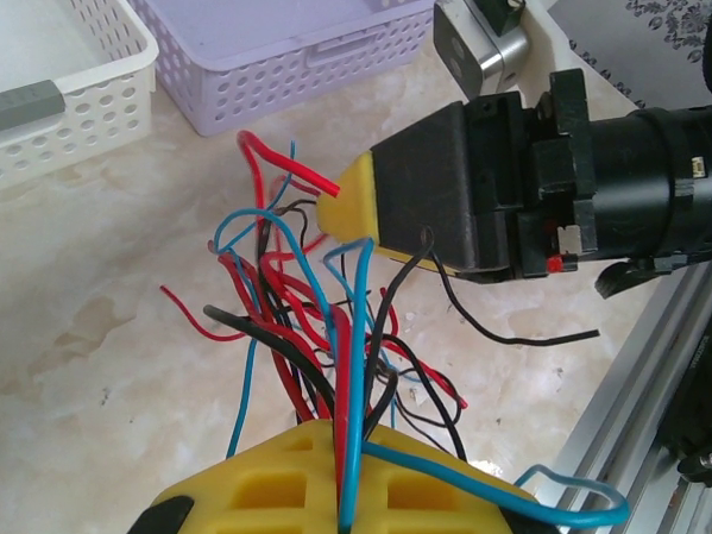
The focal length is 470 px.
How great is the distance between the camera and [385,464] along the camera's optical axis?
0.073m

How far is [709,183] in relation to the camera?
0.164m

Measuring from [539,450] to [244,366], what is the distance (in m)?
0.214

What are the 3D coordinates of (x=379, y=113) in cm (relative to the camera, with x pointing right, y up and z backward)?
(2.1, 13.8, -42.6)

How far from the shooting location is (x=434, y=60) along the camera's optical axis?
0.481m

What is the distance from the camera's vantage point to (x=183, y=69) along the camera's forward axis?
0.310 meters

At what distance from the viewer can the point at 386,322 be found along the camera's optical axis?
0.338m

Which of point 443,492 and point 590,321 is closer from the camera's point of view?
point 443,492

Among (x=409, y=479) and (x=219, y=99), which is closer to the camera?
(x=409, y=479)

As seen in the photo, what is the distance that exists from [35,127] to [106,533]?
226mm

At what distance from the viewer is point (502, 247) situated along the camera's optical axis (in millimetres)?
163

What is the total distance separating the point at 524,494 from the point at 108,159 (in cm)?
34.5

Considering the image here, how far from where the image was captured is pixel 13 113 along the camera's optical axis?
0.773 feet

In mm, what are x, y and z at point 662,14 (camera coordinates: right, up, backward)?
(356, 293, -556)

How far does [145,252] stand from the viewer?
0.306 meters

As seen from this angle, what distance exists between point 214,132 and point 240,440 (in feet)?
0.744

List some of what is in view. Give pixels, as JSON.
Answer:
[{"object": "cables", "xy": [344, 382]}]

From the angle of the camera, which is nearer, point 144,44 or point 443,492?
point 443,492
